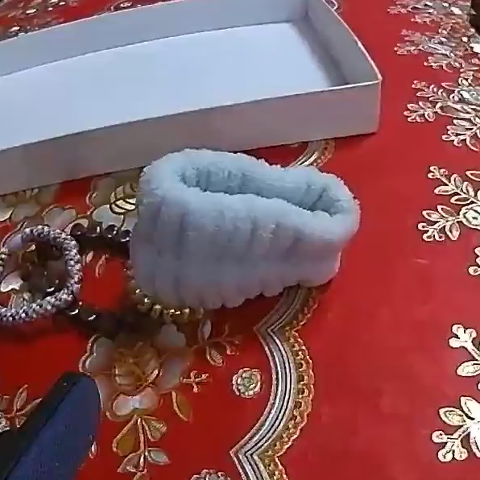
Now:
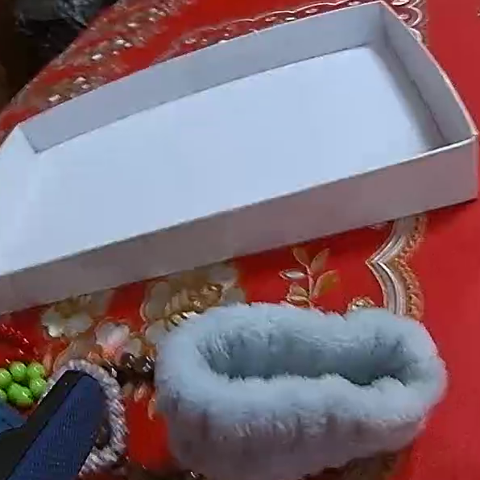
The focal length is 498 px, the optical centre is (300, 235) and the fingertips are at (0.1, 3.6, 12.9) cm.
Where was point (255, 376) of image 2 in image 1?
[220, 192]
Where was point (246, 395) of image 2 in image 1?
[216, 199]
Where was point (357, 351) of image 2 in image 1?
[294, 190]
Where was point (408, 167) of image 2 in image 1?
[324, 95]
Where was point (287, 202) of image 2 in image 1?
[220, 113]
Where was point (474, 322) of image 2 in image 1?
[373, 209]
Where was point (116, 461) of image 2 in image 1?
[70, 301]
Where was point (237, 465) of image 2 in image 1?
[198, 270]
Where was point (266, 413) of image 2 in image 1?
[231, 213]
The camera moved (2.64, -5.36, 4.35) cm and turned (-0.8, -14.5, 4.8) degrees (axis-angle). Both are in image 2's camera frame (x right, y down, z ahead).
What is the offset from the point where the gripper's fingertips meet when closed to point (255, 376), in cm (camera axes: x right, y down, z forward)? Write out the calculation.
Same point in image 1: (220, 192)
Lens distortion: small
With the camera's turn undone = (220, 192) rotated by (0.8, 14.5, -4.8) degrees = (343, 187)
Parallax in y = 187 - 376 = -189 px
Pixels from centre = 187 - 235 = -48 px
Depth = (focal length · move down - pixels from centre · move ahead) / parallax = (498 · (-5.36) - (-48) · 4.35) / (-189) = (-2669.28 - (-208.8)) / (-189) = -2460.48 / (-189) = 13.0 cm
Right of the camera = (x - centre x) · depth / focal length = (255 - 300) · 13.0 / 498 = -1.2 cm
Down from the camera = (y - centre y) · depth / focal length = (376 - 235) · 13.0 / 498 = 3.7 cm
From the fingertips = (right, down, depth) - fingertips = (-1.2, 3.7, 13.0) - (0.1, 3.6, 12.9) = (-1.3, 0.1, 0.1) cm
Between the fingers? yes
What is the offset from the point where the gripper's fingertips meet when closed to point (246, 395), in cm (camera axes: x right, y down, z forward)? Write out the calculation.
Same point in image 1: (216, 199)
Lens distortion: small
With the camera's turn undone = (216, 199) rotated by (0.8, 14.5, -4.8) degrees = (340, 194)
Parallax in y = 194 - 395 = -201 px
Pixels from centre = 194 - 235 = -41 px
Depth = (focal length · move down - pixels from centre · move ahead) / parallax = (498 · (-5.36) - (-41) · 4.35) / (-201) = (-2669.28 - (-178.35)) / (-201) = -2490.93 / (-201) = 12.4 cm
Right of the camera = (x - centre x) · depth / focal length = (246 - 300) · 12.4 / 498 = -1.3 cm
Down from the camera = (y - centre y) · depth / focal length = (395 - 235) · 12.4 / 498 = 4.0 cm
From the fingertips = (right, down, depth) - fingertips = (-1.3, 4.0, 12.4) - (0.1, 3.6, 12.9) = (-1.4, 0.4, -0.5) cm
Between the fingers? yes
